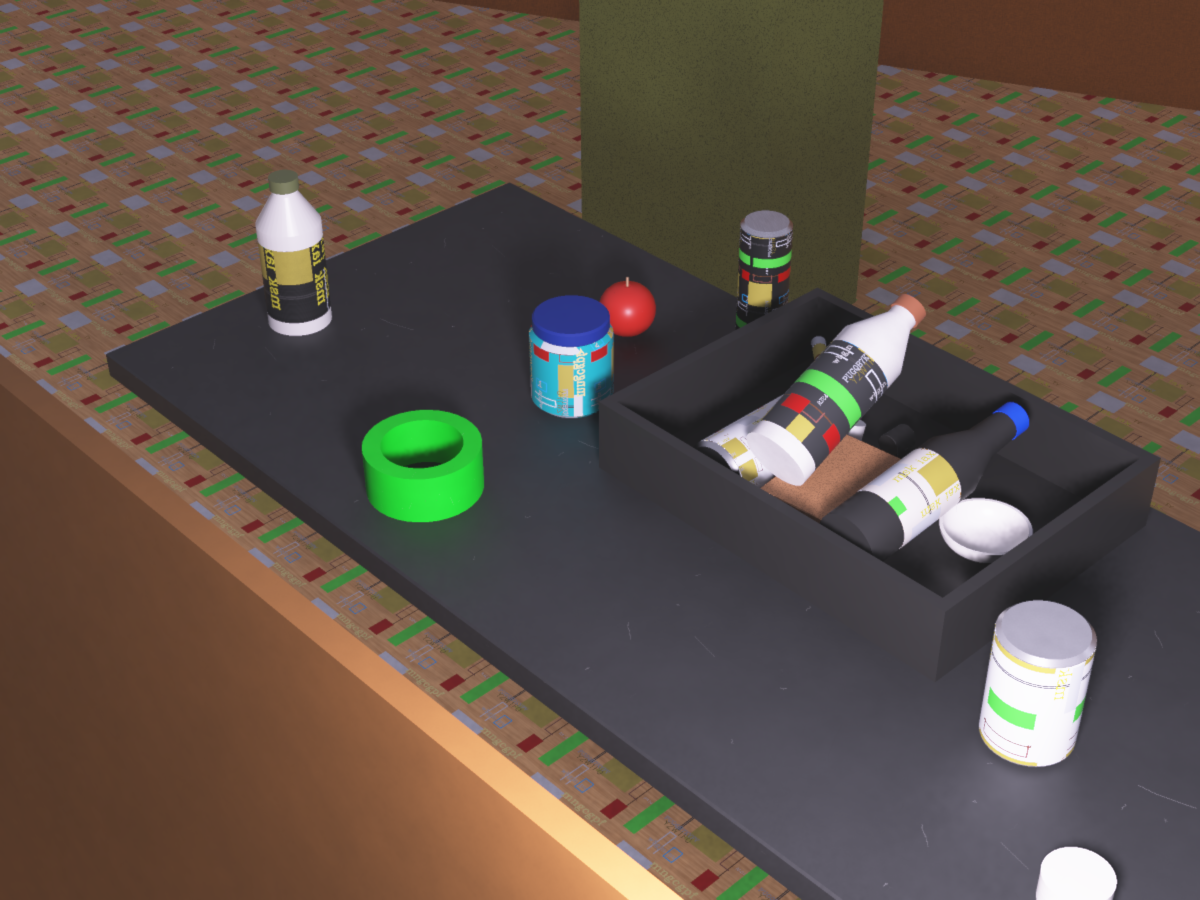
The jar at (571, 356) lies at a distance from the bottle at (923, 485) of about 0.37 m.
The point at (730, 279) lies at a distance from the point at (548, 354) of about 1.85 m.
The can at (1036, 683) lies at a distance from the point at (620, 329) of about 0.68 m.
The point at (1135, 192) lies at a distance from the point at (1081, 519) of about 2.83 m.
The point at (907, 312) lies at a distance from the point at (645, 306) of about 0.33 m.
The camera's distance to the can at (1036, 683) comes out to 1.30 m.
